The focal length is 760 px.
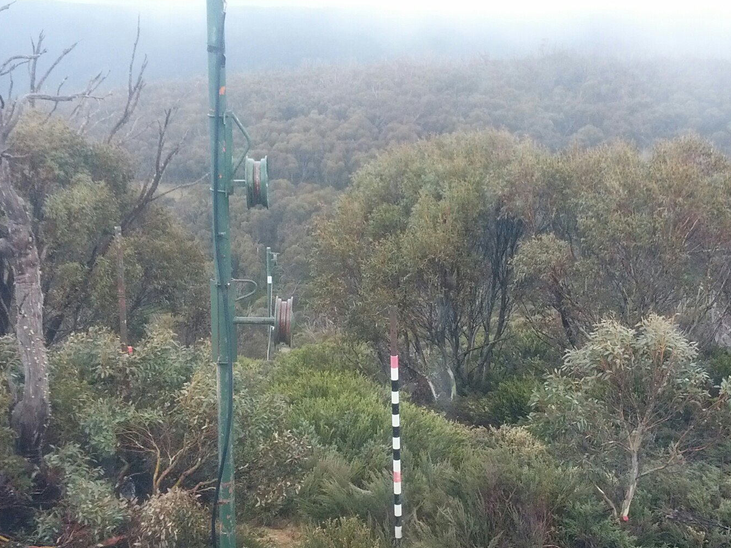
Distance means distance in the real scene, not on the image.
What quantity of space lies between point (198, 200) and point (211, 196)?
13.9 meters

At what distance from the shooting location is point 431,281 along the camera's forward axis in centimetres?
1116

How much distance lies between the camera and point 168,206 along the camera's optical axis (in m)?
13.3

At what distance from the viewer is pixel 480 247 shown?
11.5m

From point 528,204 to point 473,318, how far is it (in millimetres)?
2047

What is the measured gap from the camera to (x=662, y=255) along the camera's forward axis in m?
9.87

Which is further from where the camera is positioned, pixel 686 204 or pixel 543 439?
pixel 686 204

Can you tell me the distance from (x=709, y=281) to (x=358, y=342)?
17.0 ft

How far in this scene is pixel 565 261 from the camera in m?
10.3

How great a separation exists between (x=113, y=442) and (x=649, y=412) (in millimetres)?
4277

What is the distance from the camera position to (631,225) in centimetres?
982

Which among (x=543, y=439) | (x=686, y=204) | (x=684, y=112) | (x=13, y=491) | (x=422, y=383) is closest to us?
(x=13, y=491)

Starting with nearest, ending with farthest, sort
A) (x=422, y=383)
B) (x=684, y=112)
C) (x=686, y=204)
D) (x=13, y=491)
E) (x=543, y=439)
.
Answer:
(x=13, y=491) < (x=543, y=439) < (x=686, y=204) < (x=422, y=383) < (x=684, y=112)

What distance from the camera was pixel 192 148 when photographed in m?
17.8

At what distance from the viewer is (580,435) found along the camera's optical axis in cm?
626

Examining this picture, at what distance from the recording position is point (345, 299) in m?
12.0

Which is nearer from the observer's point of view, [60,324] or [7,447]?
[7,447]

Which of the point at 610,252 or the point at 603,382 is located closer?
the point at 603,382

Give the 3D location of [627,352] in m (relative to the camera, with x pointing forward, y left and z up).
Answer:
(6.00, -2.10, -0.63)

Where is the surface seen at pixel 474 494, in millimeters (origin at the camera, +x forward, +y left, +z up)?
(5572, -814, -1641)

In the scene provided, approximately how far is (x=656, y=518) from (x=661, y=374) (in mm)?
1191

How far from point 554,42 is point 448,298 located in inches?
1205

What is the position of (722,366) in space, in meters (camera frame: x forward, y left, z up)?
(9.83, -4.70, -1.22)
